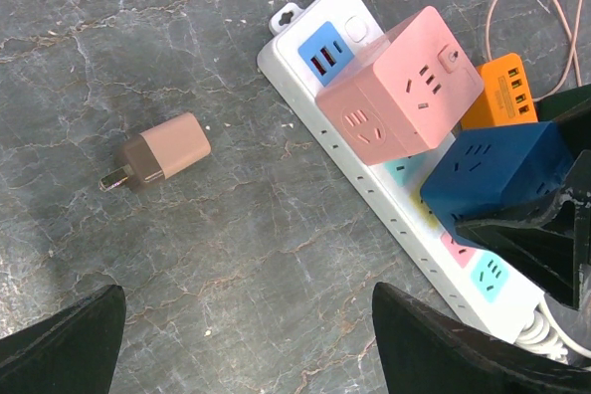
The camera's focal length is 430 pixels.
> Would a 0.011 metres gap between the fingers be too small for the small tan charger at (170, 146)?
Yes
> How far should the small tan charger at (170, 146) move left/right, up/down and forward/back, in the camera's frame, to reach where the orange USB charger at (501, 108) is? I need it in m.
Right by 0.240 metres; up by 0.054 metres; forward by 0.110 metres
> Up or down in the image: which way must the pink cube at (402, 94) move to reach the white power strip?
Down
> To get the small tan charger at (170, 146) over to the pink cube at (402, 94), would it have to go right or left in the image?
Right
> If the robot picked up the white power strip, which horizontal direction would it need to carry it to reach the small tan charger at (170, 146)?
Left
